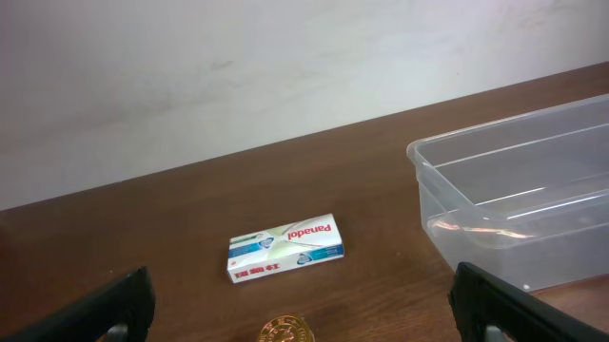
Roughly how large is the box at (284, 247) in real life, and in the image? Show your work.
Real size ~ 12.2 cm
Opposite edges: (227, 262), (339, 234)
Size in the image = sqrt((339 - 227)**2 + (262 - 234)**2) = 115 px
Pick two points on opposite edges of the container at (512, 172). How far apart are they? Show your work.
Real size ~ 15.8 cm
Opposite edges: (506, 119), (543, 287)
Size in the image = sqrt((543 - 506)**2 + (287 - 119)**2) = 172 px
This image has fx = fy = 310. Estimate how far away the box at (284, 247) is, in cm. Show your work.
Depth = focal length * real size / size in the image = 310 * 12.2 / 115 = 32.9 cm
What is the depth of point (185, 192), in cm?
53.9
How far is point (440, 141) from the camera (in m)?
0.30
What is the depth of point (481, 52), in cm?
61.1
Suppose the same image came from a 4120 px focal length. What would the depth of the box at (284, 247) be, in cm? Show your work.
Depth = focal length * real size / size in the image = 4120 * 12.2 / 115 = 437.1 cm
